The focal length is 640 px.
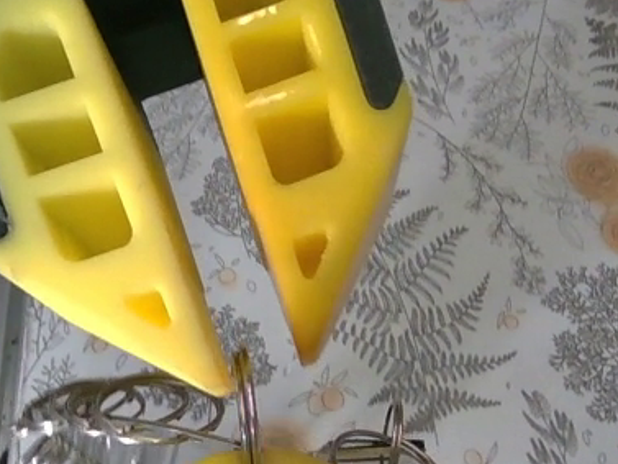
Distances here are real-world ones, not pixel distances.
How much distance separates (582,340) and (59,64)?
0.986ft

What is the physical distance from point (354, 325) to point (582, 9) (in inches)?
11.76

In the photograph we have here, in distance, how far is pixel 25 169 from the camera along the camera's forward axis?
85mm

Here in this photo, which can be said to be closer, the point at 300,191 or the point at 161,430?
the point at 300,191

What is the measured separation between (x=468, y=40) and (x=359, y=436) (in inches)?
10.93

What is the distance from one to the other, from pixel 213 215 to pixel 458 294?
5.28 inches

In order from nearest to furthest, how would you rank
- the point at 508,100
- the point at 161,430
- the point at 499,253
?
the point at 161,430 → the point at 499,253 → the point at 508,100

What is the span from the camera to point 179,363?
0.281 feet

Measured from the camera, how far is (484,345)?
32.1 centimetres

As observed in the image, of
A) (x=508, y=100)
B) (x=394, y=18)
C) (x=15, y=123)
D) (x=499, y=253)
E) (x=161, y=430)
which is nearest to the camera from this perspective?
(x=15, y=123)

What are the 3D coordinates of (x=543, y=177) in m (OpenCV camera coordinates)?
(0.133, -0.031, 0.380)

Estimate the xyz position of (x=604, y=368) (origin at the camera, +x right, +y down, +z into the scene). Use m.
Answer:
(0.141, 0.066, 0.320)

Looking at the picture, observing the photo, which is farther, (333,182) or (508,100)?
(508,100)

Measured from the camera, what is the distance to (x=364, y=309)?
326 millimetres

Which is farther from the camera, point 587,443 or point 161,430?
point 587,443

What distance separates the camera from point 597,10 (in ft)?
1.52

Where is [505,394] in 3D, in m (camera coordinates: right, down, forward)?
(0.091, 0.076, 0.309)

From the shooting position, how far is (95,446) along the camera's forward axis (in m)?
0.27

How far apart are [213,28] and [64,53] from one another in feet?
0.08

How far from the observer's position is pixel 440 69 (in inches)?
16.57

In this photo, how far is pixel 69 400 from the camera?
0.28m

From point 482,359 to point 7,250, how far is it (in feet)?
0.89

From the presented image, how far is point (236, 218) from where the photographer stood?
347 millimetres
